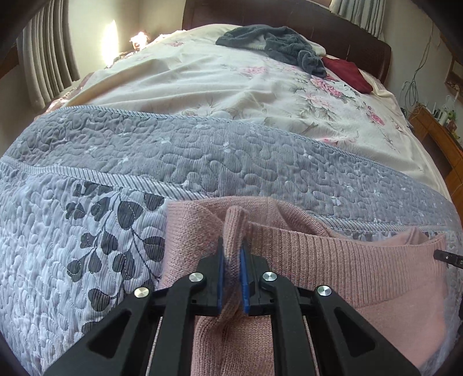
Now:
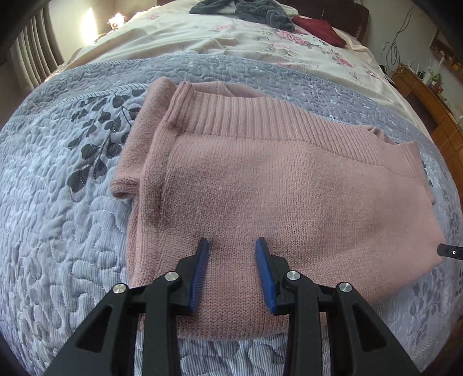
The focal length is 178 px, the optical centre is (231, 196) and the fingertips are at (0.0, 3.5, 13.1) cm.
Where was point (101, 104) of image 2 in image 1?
[102, 208]
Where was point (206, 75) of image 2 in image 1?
[247, 172]
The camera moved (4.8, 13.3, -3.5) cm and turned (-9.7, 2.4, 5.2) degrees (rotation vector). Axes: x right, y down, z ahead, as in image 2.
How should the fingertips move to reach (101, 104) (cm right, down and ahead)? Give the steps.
Match in image 1: (102, 208)
Lens distortion: too large to triangulate
Depth ~ 17.9 cm
Right of the camera ~ -18.7 cm
Down from the camera ~ -13.3 cm
Offset = (right, down, depth) - fingertips = (-18.7, -13.3, 17.9) - (0.0, 3.5, 13.1) = (-18.7, -16.8, 4.8) cm
Is that point where the fingertips would close? no
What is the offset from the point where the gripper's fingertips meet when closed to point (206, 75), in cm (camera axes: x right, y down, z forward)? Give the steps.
Match in image 1: (247, 172)
Lens distortion: too large to triangulate
Depth ~ 24.3 cm
Right of the camera ~ -4.2 cm
Down from the camera ~ -20.0 cm
Offset = (right, down, depth) - fingertips = (-4.2, -20.0, 24.3) - (0.0, 3.5, 13.1) = (-4.2, -23.5, 11.2) cm
Is that point where the fingertips would close? no
